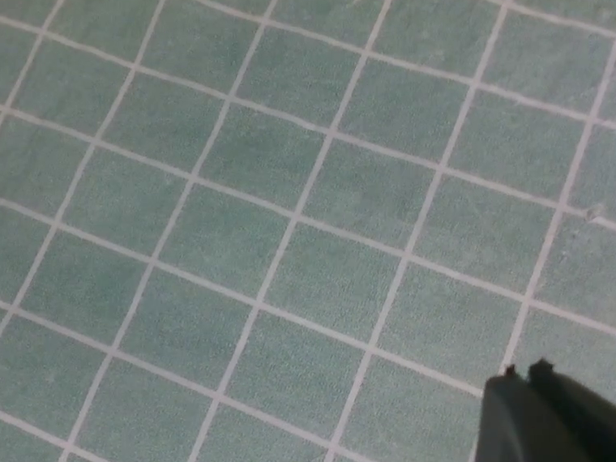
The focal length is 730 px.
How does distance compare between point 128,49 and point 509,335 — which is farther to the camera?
point 128,49

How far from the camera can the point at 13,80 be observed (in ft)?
1.09

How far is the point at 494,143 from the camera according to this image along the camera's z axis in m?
0.31

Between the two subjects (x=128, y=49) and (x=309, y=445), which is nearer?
(x=309, y=445)

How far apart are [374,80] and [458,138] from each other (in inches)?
1.73

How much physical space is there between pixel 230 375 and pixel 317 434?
4.0 cm

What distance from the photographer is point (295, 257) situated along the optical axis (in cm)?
30.2

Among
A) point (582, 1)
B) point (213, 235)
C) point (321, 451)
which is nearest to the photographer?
point (321, 451)

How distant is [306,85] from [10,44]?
142 millimetres

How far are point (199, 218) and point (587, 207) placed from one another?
15.5 cm

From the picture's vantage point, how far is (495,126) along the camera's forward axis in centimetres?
31.5

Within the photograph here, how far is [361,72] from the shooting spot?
1.071ft

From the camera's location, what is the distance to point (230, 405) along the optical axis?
284 millimetres

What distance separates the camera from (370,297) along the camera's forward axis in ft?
0.97

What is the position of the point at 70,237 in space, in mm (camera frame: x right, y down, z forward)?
(-102, 3, 308)

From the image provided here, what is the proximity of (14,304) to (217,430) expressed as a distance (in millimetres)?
102

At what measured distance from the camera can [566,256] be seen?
29.7 cm

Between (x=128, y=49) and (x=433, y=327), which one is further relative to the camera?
(x=128, y=49)

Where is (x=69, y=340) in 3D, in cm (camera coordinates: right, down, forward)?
(-9.8, 4.5, 29.5)

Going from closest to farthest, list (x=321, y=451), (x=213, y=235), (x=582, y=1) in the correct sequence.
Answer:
1. (x=321, y=451)
2. (x=213, y=235)
3. (x=582, y=1)

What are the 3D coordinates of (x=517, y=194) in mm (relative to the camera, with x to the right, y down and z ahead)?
(84, -14, 307)

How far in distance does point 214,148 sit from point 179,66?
44mm

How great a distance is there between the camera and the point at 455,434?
0.28 m
